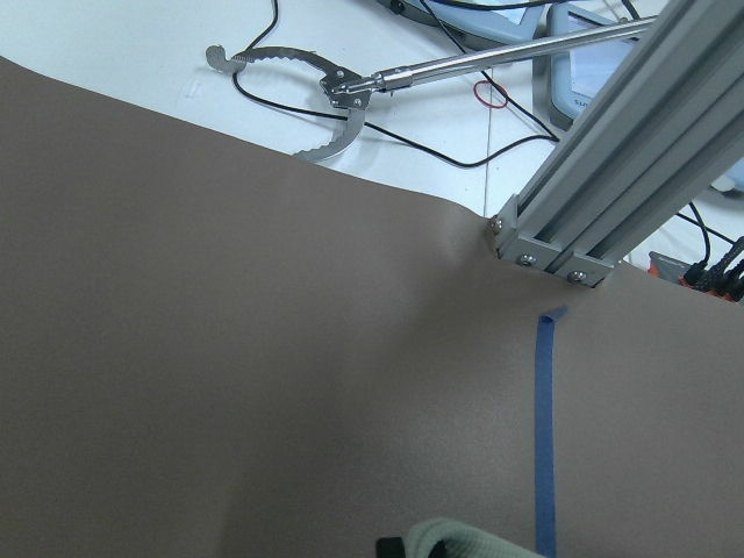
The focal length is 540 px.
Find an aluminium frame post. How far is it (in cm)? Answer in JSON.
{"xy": [593, 150], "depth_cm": 24.6}
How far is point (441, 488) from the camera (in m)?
0.235
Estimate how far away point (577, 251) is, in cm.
30.1
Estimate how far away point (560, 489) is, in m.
0.252
